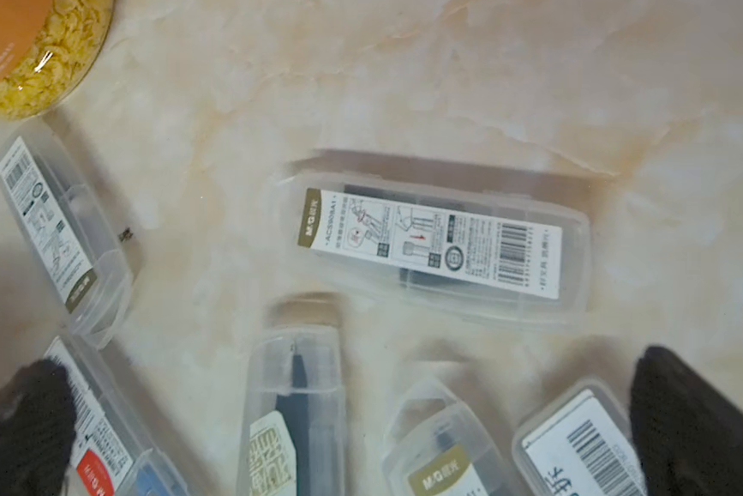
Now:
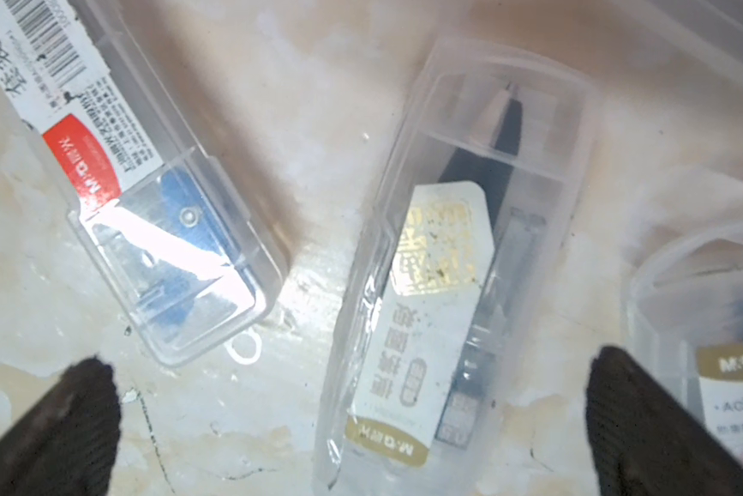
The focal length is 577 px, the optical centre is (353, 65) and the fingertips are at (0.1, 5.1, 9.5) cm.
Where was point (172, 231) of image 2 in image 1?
out of view
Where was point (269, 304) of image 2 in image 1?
out of view
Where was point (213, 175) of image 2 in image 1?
[164, 464]
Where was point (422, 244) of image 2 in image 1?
[261, 463]
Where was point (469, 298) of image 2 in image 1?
[290, 492]
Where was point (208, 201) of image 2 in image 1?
[162, 482]
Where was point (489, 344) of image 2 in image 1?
out of view
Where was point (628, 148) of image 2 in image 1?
[372, 363]
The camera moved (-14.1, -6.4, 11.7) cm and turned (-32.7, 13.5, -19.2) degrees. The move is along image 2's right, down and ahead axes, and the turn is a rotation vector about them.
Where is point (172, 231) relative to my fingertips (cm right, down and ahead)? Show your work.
In image 1: out of view, so can't triangulate
Estimated depth ≈ 15.8 cm
Right of the camera ≈ -5.0 cm
Down from the camera ≈ 4.2 cm
Offset = (right, down, depth) − fingertips = (-5.0, 4.2, 15.8) − (0.1, 5.1, 9.5) = (-5.1, -0.9, 6.3) cm
If I closed now, would that point be between the fingertips? no
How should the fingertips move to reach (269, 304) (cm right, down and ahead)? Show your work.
In image 1: out of view, so can't triangulate
Estimated depth ≈ 16.2 cm
Right of the camera ≈ -2.4 cm
Down from the camera ≈ 6.2 cm
Offset = (right, down, depth) − fingertips = (-2.4, 6.2, 16.2) − (0.1, 5.1, 9.5) = (-2.5, 1.1, 6.7) cm
If I closed now, would that point be between the fingertips? no
